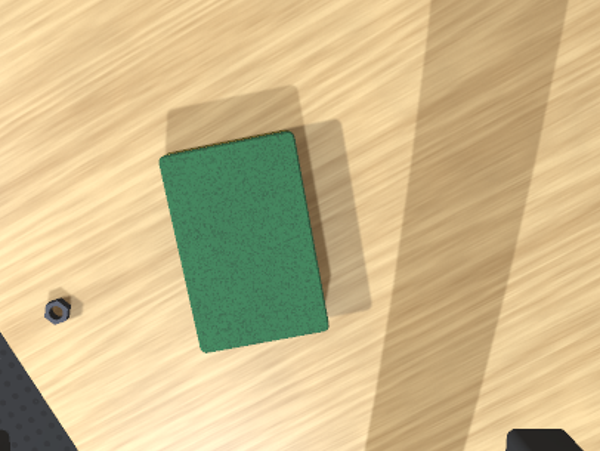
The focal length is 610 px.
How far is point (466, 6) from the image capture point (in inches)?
13.05

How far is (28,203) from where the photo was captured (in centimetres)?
33.3

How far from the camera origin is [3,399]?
1244 millimetres

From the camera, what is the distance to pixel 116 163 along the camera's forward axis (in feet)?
1.090

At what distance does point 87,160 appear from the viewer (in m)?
0.331

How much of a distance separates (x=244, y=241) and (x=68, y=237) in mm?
104

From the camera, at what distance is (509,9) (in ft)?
1.095

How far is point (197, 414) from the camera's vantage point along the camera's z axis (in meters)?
0.366

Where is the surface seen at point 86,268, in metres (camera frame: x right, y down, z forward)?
(-0.124, 0.025, 0.343)

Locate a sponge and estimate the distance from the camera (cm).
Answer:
(246, 240), 32.2 cm

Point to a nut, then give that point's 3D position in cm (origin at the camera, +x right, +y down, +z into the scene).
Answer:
(53, 315), at (-14.4, 5.3, 34.4)

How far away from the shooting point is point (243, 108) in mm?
332

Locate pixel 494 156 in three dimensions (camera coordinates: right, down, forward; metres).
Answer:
(0.107, -0.039, 0.349)
